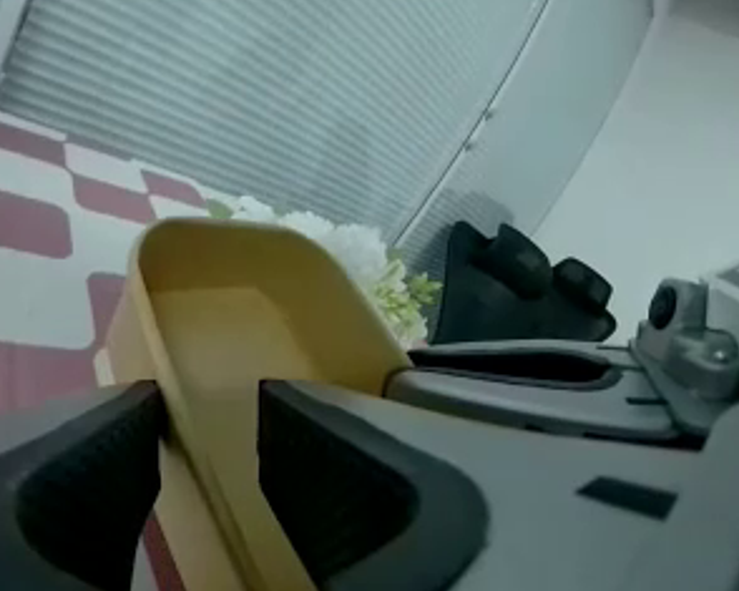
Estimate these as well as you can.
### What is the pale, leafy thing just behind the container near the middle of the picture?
White flowers with green leaves

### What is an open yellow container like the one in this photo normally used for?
It is normally used for holding or storing things.

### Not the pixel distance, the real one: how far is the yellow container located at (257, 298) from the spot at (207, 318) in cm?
approx. 2.6 centimeters

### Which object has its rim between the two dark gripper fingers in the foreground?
The rim of the yellow container is between the two gripper fingers.

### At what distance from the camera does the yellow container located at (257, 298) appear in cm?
approx. 16.0 centimeters

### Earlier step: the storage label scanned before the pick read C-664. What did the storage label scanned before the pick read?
The storage label read C-664.

